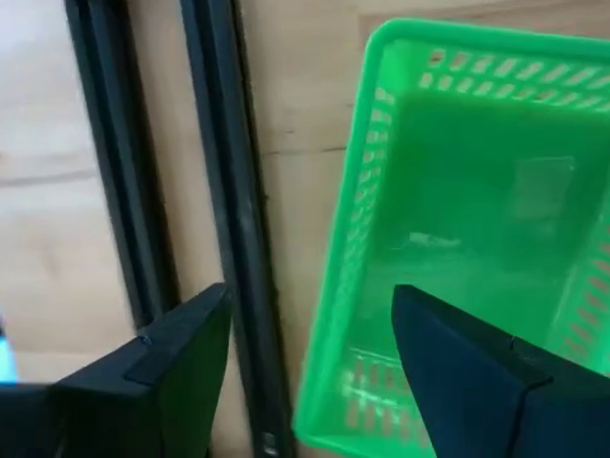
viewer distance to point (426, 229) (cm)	19.1
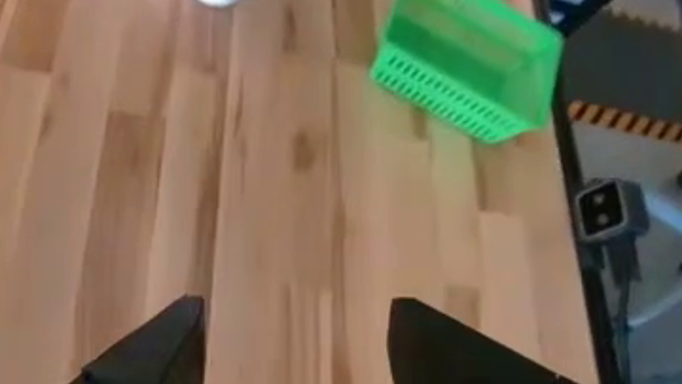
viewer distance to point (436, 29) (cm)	59.7
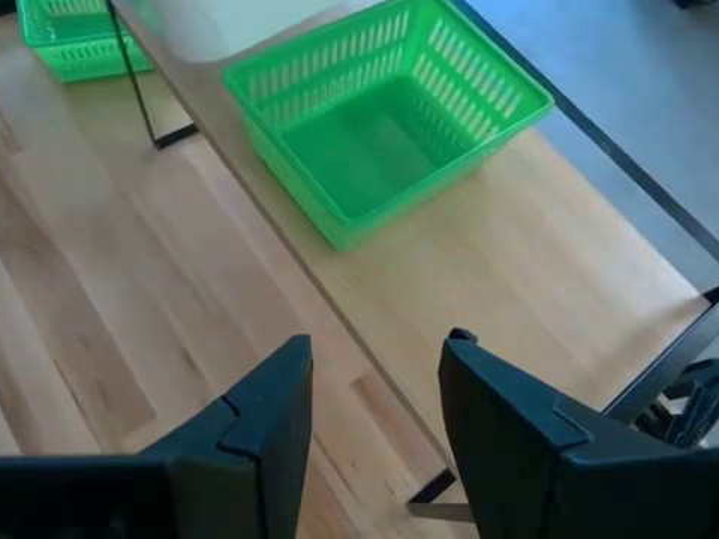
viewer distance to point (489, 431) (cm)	8.1
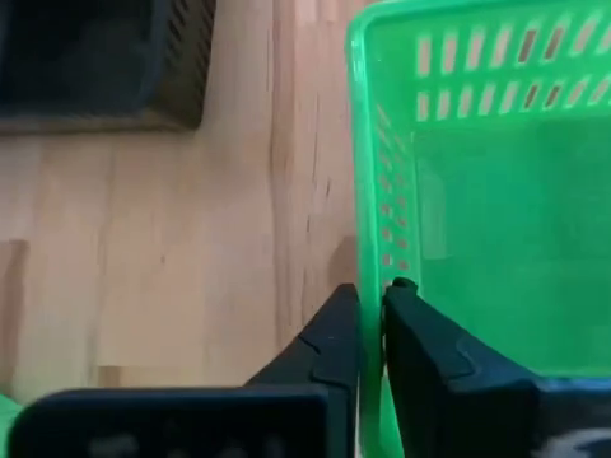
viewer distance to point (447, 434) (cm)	5.9
